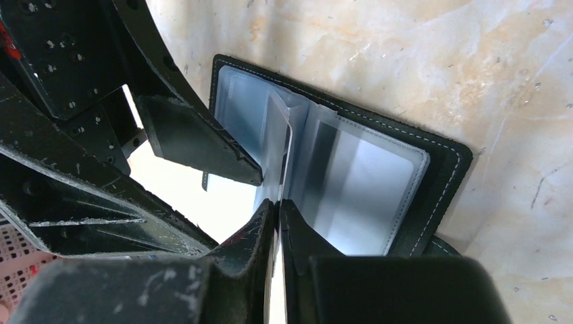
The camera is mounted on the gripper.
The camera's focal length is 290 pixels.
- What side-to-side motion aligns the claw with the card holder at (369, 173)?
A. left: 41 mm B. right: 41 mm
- B
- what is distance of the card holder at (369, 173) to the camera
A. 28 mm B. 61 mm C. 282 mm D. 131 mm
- D
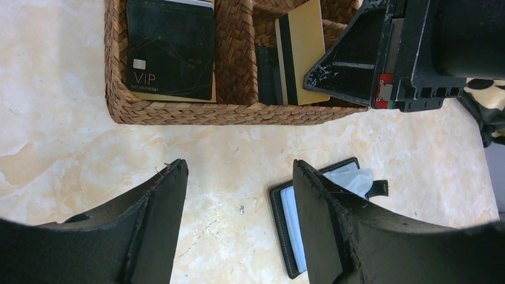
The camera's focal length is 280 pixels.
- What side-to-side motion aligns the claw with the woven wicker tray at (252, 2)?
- Right: 11 mm
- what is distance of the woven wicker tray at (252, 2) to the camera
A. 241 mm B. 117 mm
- A
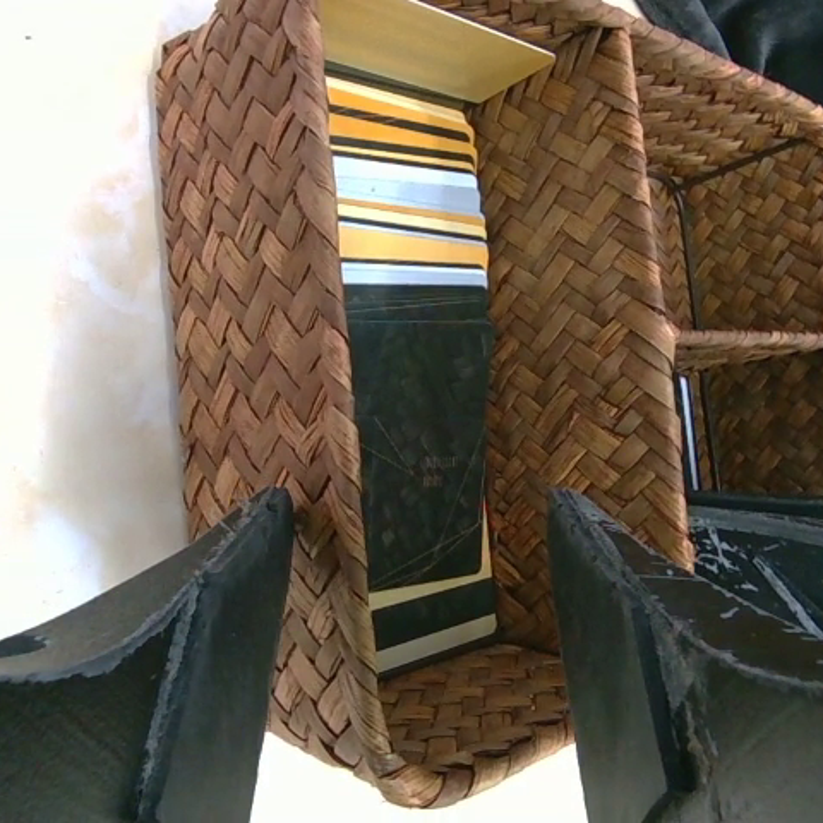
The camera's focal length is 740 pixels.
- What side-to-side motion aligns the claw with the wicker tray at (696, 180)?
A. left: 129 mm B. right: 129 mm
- B
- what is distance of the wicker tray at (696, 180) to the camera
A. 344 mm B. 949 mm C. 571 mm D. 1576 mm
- A
